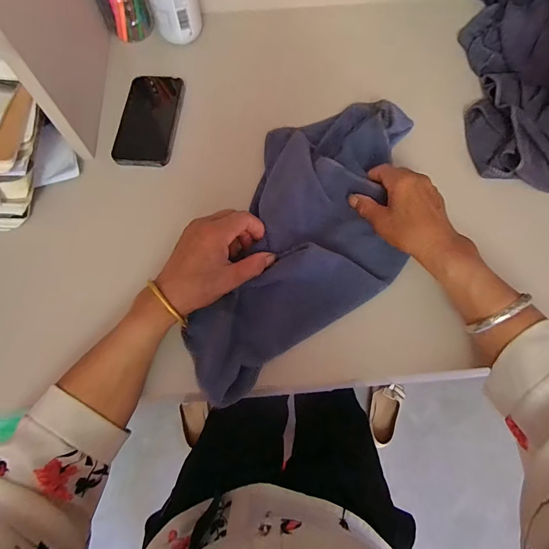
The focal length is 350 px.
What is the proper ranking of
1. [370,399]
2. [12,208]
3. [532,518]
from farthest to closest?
1. [370,399]
2. [12,208]
3. [532,518]

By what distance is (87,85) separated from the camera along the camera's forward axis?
54.3cm

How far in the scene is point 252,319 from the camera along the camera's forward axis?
1.127 feet

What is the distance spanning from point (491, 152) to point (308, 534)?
487 millimetres

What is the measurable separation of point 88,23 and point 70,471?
59.1 cm

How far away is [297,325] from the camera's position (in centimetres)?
36.2

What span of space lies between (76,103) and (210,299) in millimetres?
422

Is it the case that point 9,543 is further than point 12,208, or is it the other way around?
point 12,208

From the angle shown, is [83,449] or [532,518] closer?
[532,518]

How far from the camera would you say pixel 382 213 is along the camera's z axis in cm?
36.5

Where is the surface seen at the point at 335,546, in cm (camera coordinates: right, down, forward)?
(5.3, 23.7, 30.3)

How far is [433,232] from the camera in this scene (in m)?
0.33

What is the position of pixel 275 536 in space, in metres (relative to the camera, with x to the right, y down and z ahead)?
(0.001, 0.233, 0.310)

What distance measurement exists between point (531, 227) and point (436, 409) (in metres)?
0.56

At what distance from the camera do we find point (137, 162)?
0.45 m

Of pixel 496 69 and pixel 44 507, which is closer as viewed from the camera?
pixel 44 507

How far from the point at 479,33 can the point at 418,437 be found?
96.7cm

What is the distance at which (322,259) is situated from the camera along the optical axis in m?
0.36

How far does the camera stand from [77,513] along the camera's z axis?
0.29m

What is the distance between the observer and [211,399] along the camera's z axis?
311 mm

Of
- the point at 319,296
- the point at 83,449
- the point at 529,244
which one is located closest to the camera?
the point at 83,449

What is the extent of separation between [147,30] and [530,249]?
33.73 inches

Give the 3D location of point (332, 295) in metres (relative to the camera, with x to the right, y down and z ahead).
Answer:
(0.061, 0.023, 0.372)
